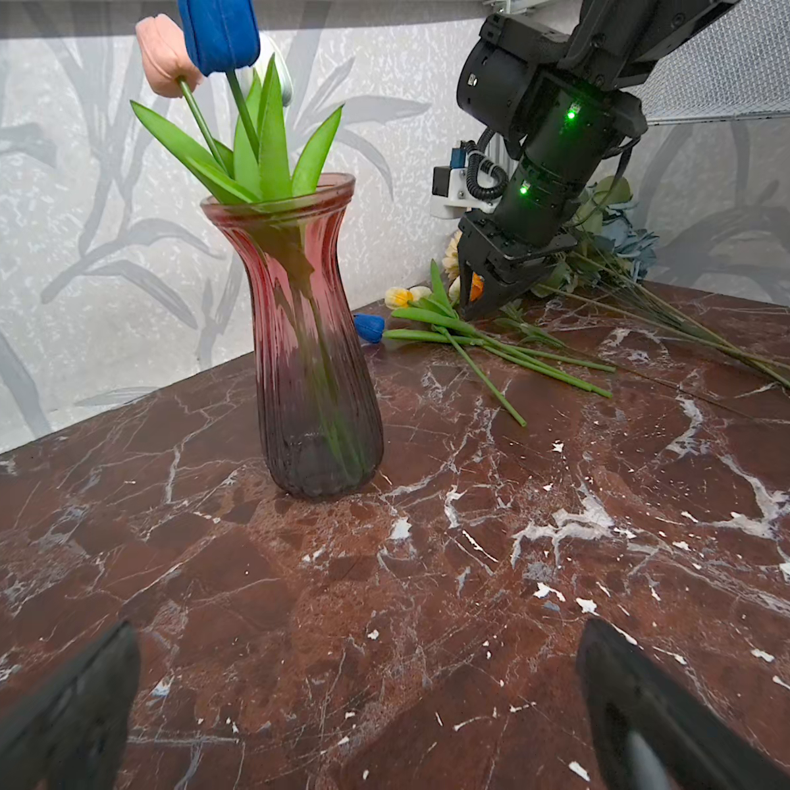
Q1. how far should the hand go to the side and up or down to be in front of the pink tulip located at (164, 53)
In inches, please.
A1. 4.3 to the left and 5.4 up

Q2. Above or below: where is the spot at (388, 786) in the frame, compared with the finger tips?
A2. below

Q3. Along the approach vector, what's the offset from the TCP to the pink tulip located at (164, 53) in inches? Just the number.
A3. 10.2

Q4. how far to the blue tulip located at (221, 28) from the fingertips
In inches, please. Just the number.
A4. 9.1

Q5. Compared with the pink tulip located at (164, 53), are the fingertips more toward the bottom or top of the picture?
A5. bottom

